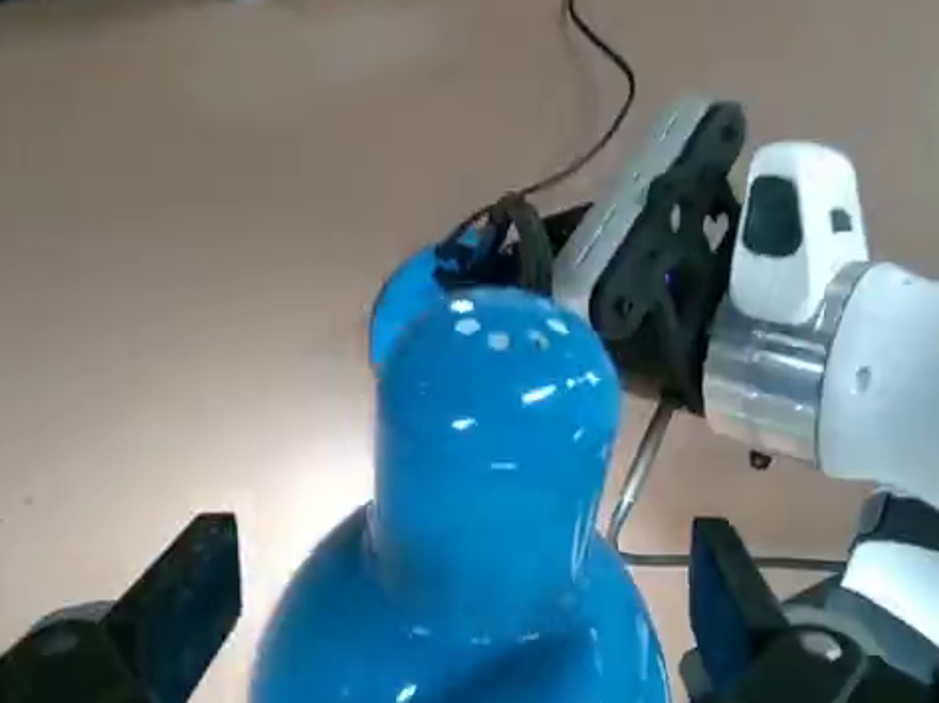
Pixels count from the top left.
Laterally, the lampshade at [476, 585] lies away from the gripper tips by 0.3cm right.
